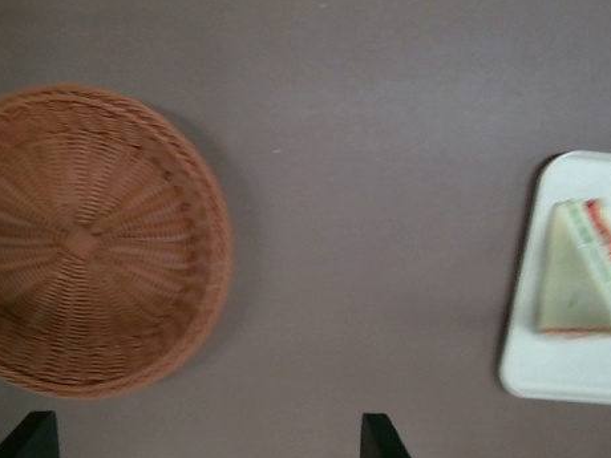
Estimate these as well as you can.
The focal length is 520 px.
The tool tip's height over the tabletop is 0.373 m.
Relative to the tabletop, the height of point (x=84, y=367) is 0.036 m.
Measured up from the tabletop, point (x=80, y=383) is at 0.051 m.
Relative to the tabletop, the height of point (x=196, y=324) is 0.055 m.
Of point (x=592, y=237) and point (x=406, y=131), point (x=406, y=131) is lower.
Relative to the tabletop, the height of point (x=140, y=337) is 0.021 m.
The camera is 0.523 m above the tabletop.
